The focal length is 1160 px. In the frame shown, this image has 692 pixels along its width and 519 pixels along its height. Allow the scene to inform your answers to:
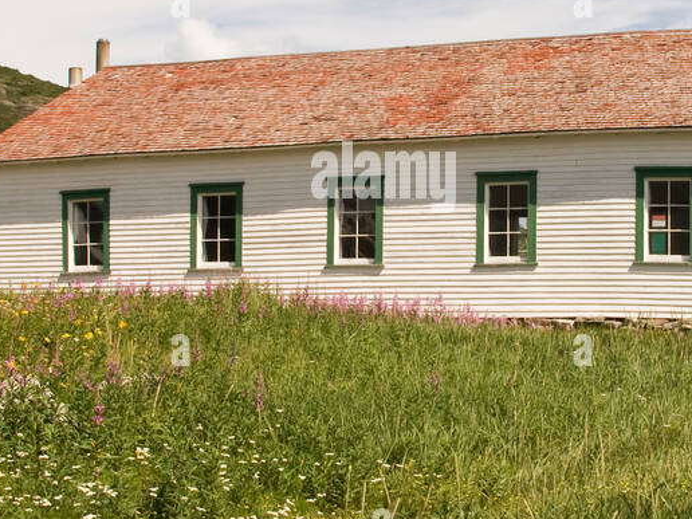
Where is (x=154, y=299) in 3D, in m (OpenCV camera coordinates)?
(-2.90, 0.61, 17.73)

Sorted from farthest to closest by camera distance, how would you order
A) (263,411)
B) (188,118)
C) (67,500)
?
1. (188,118)
2. (263,411)
3. (67,500)

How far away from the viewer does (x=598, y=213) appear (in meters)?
21.7

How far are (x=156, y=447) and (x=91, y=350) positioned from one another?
158 inches

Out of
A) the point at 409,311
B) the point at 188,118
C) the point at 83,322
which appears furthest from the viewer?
the point at 188,118

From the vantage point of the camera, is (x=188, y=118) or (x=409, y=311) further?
(x=188, y=118)

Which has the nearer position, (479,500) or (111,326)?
(479,500)

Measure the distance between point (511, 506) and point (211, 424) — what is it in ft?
10.2

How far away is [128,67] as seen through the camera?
94.8 feet

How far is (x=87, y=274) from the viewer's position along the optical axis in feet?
81.9

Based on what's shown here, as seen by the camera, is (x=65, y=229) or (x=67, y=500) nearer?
(x=67, y=500)

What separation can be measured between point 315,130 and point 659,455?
15.4m

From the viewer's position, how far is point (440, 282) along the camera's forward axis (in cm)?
2257

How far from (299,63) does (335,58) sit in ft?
2.83

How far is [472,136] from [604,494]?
15.6 metres

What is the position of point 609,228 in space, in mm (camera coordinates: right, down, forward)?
(4948, -580, 21593)

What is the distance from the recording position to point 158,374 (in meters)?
11.1

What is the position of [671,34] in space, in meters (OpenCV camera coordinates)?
(7.03, -4.87, 24.75)

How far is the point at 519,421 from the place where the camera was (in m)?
10.4

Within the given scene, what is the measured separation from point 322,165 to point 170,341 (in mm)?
10191

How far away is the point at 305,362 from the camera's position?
13.2 metres

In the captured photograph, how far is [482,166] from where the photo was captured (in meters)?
22.6

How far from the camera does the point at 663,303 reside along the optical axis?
21150mm
